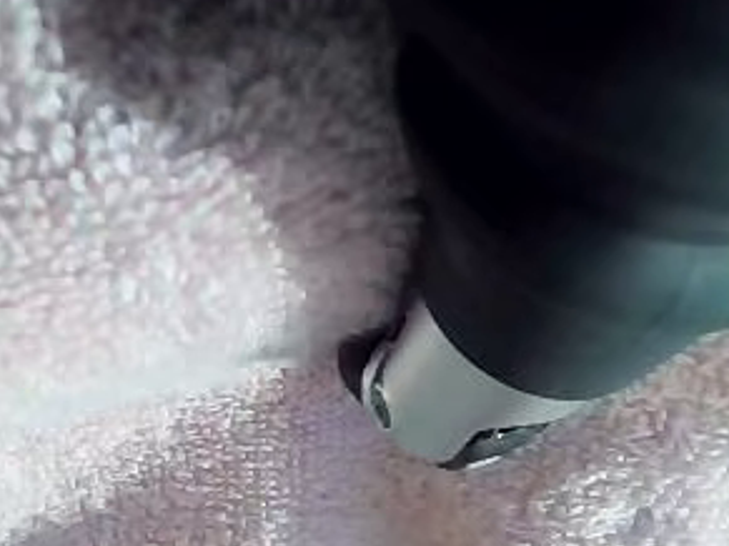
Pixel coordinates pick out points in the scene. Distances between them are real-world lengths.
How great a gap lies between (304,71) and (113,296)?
0.117 feet

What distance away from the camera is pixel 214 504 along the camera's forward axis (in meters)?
0.113

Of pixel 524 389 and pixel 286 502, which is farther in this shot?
pixel 286 502

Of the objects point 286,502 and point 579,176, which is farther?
point 286,502

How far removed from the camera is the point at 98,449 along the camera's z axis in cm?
11.3

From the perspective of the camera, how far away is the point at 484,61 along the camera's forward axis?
75 millimetres

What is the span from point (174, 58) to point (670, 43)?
57 millimetres

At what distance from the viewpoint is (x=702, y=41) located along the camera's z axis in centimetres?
6.2

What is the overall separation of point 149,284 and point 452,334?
0.122 feet

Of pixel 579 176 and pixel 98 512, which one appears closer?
pixel 579 176

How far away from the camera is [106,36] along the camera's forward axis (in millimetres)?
91

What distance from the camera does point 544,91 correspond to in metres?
0.073

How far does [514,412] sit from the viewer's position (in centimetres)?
8.6

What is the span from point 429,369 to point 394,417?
17mm

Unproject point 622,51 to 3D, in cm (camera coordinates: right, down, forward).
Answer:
(2.3, -1.9, 6.5)

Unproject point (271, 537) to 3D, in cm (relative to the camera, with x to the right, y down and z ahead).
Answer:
(-1.4, 4.0, 11.2)

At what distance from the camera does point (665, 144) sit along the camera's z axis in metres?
0.070

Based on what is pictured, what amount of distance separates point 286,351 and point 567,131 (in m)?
0.053

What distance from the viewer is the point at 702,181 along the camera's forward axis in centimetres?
7.3

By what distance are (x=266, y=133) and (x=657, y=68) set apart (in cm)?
4.9

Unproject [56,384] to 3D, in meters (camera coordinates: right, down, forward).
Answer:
(-0.038, 0.014, 0.096)
